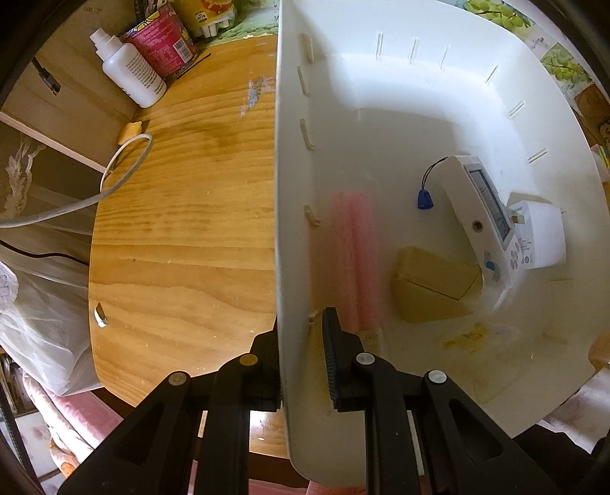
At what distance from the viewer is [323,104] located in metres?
0.167

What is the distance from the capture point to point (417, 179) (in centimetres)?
15.5

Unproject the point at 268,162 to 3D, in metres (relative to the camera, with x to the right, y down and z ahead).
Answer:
(-0.029, -0.072, 0.171)

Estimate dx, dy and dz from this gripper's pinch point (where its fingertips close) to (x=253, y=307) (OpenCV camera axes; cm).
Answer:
(-3.7, 0.2, 3.0)

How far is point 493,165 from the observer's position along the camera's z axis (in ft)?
0.490

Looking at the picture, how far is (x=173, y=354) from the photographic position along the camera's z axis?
0.533 feet

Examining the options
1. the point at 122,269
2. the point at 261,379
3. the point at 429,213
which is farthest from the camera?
the point at 122,269

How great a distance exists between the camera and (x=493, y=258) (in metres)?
0.108

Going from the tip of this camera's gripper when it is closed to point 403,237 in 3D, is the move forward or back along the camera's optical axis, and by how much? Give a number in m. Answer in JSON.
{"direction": "forward", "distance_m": 0.021}

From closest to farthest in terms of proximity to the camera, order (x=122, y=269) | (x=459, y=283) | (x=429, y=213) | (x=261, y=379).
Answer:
(x=261, y=379)
(x=459, y=283)
(x=429, y=213)
(x=122, y=269)

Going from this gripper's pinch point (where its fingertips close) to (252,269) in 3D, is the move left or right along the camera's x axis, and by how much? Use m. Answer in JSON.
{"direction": "left", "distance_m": 0.038}

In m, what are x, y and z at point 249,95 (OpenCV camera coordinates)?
(-0.053, -0.152, 0.180)

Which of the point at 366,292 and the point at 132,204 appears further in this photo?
the point at 132,204

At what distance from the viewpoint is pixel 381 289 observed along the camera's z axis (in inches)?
5.76

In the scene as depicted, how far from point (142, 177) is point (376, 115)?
0.744 ft

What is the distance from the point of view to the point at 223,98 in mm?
183

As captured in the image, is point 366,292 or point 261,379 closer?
point 261,379

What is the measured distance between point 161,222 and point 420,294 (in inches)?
8.12

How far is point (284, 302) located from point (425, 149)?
0.537ft

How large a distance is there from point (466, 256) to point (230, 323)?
0.182 meters

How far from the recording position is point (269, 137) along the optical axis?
173 mm

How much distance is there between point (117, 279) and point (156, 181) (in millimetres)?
104

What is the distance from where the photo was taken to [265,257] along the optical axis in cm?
16.3

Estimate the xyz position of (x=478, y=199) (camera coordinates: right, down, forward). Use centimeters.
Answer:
(10.1, -3.3, 10.7)

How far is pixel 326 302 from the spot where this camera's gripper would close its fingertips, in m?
0.018

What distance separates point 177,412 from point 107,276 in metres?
0.212

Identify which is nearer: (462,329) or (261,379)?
(261,379)
